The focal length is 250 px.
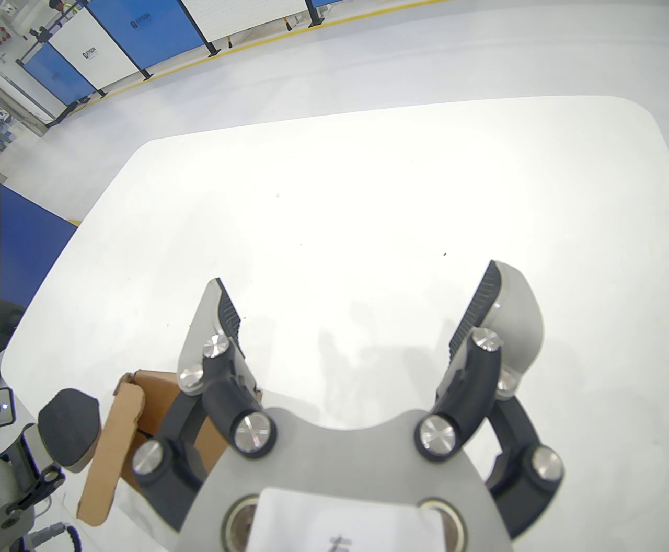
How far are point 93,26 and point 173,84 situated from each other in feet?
5.301

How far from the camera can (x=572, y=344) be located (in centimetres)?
19.8

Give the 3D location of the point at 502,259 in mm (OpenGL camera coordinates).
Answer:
(156, 7, -245)

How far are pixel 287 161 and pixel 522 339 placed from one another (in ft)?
1.359

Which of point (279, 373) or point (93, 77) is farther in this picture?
point (93, 77)

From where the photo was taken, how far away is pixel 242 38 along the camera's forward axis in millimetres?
3057

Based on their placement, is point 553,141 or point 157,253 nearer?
point 553,141

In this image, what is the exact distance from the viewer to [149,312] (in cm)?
34.1

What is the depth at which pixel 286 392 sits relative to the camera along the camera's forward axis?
24.2 cm

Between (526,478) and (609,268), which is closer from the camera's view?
(526,478)

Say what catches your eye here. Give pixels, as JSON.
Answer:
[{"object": "carton", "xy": [158, 393]}]

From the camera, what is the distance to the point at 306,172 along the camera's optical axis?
385 millimetres

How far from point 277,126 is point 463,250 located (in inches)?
16.21

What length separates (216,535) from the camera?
4.4 centimetres

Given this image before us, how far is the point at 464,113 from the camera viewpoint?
35.0 centimetres

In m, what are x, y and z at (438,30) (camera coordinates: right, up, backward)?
(0.716, 1.786, -1.810)

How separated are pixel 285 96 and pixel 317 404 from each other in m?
2.367

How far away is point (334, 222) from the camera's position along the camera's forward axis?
0.323m
